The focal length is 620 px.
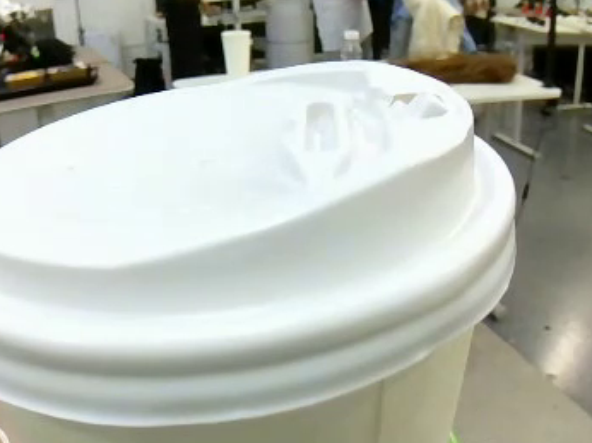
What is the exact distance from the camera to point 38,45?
7.037 ft

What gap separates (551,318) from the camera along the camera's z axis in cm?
222.3

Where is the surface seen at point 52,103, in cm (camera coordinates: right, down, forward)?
(-74.9, -37.4, 181.4)

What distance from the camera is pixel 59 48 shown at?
2169 mm

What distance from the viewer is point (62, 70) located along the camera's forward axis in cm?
200.3

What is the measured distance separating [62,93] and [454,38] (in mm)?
1642

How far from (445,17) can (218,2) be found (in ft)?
9.840

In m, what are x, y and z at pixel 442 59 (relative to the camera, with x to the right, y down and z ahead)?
(0.498, -0.543, 2.018)

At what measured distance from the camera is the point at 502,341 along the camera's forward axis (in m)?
2.085

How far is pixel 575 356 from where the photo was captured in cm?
200.7

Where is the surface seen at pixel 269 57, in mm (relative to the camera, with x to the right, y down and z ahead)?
(-194, -1313, 4884)

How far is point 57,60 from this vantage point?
84.81 inches

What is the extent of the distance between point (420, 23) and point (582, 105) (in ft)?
10.030

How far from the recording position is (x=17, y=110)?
1.778 metres

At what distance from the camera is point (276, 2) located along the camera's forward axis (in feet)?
15.491

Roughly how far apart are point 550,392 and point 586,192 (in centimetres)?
190.3
